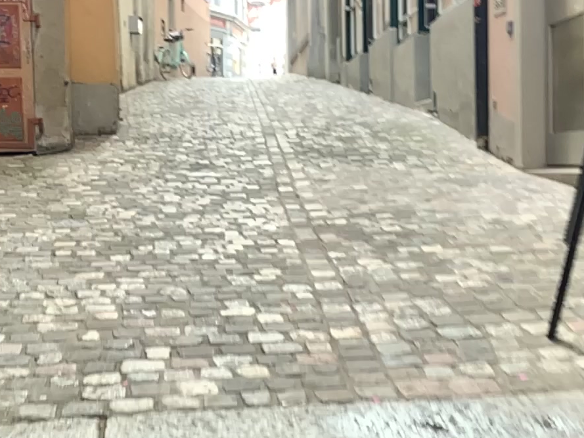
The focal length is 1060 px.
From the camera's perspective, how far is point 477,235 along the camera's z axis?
4379 mm

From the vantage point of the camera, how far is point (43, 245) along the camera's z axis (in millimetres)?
4167

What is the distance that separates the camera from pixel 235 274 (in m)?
3.72

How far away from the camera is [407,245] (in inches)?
165

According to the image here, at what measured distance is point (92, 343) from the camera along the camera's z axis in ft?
9.33

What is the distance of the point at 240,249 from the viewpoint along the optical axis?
413 centimetres

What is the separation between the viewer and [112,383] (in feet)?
8.20

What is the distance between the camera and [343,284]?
3.57m

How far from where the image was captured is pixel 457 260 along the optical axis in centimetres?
393
